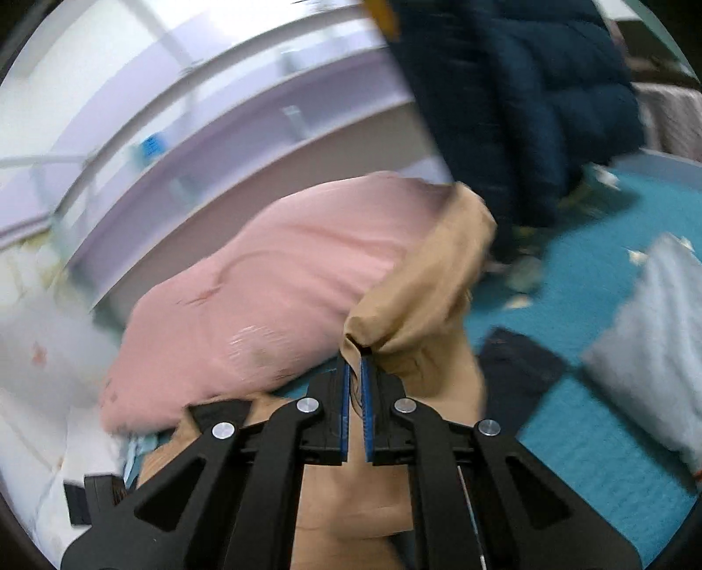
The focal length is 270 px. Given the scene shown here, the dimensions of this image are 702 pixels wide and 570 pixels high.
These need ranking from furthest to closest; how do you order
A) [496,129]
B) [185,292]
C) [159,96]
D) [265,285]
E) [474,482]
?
[159,96] > [185,292] > [265,285] > [496,129] > [474,482]

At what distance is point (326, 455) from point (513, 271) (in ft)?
1.563

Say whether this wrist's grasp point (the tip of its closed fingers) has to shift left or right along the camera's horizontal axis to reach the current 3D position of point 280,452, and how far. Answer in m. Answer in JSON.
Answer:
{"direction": "left", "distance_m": 0.019}

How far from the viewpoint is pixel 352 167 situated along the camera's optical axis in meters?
0.898

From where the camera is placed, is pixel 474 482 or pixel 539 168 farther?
pixel 539 168

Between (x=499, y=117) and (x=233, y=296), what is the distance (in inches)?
18.40

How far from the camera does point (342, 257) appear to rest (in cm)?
39.2

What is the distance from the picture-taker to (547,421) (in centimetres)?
20.4

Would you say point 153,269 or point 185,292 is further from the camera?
point 153,269

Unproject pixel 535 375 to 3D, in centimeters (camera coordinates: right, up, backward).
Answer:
(21.7, -10.7, -25.1)

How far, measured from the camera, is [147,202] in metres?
0.774

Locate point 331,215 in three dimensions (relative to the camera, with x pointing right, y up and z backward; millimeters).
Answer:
(-33, 116, -437)

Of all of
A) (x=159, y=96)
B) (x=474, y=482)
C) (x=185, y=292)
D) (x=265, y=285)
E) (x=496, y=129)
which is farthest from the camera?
(x=159, y=96)

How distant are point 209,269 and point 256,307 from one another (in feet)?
1.037

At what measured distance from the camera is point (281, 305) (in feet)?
1.278

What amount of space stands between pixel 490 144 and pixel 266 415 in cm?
48.7

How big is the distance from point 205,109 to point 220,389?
96.6cm

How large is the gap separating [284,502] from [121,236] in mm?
1203

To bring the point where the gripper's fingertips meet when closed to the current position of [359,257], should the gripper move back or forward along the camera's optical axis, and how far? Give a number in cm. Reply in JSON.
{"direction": "forward", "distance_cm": 26.1}

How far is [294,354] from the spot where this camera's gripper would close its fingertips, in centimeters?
29.9

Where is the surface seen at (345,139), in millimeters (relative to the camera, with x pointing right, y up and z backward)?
(-22, 509, -847)

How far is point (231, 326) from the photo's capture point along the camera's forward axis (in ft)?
1.348

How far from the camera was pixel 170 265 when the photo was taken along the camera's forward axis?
0.872 m

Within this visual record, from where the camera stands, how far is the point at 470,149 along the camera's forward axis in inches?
10.36

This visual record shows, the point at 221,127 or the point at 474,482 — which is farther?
the point at 221,127

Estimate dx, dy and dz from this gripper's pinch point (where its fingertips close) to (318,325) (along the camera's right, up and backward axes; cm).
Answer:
(-4.9, -2.4, -26.7)

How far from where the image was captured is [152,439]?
44.6 cm
